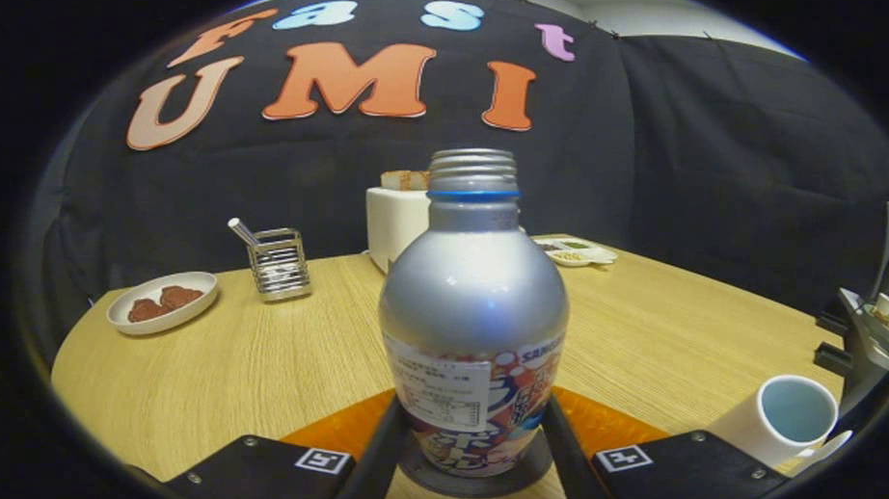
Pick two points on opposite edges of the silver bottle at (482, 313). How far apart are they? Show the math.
True size ≈ 5.7 cm
Opposite edges: (382, 294), (564, 329)
Apparent size = √((564 − 382)² + (329 − 294)²) = 185 px
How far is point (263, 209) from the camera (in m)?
0.462
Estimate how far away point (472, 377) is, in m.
0.088
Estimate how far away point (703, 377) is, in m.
0.192
